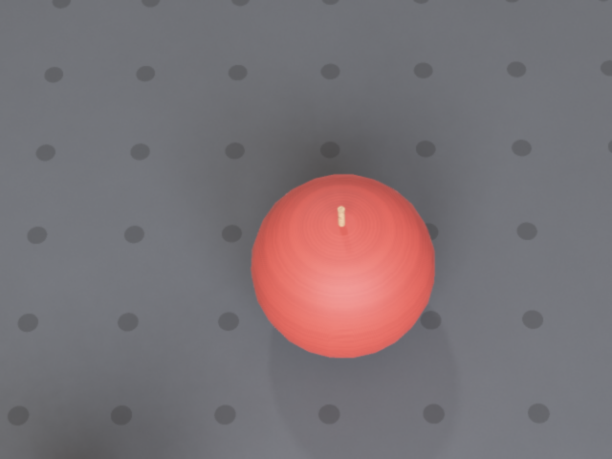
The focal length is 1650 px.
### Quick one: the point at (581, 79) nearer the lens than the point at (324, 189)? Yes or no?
no

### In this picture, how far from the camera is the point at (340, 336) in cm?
59.7 cm

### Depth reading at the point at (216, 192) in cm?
67.5 cm

